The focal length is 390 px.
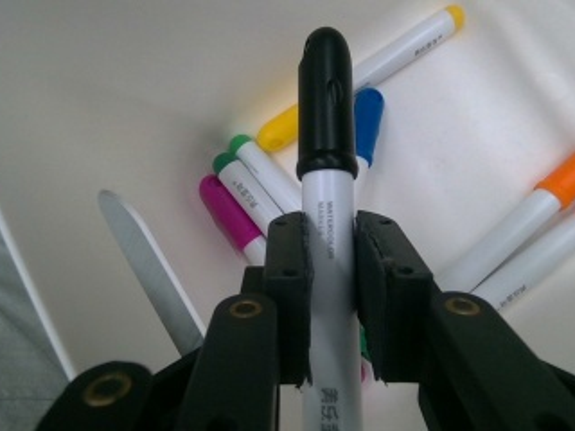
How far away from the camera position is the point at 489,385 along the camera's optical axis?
5.2 cm

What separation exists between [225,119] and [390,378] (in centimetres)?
16.9

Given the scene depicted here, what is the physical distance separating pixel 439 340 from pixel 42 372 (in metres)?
0.23

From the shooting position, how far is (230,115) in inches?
8.45

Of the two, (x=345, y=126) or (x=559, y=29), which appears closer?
(x=345, y=126)

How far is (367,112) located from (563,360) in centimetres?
16.0

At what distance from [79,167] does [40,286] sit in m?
0.05

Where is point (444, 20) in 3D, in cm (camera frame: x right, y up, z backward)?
(9.0, 11.2, -22.1)

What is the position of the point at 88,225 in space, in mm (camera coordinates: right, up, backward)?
(-60, -3, -119)

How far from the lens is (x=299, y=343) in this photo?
0.08 m

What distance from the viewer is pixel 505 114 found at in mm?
213

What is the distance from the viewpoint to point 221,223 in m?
0.21

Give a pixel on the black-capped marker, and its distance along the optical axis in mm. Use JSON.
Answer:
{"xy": [327, 108], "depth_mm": 112}

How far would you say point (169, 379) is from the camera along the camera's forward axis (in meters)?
0.07

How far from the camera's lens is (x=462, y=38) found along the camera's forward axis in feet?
0.73

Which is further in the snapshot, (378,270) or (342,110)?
(342,110)

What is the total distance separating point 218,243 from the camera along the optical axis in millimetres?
207

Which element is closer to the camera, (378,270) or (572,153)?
(378,270)
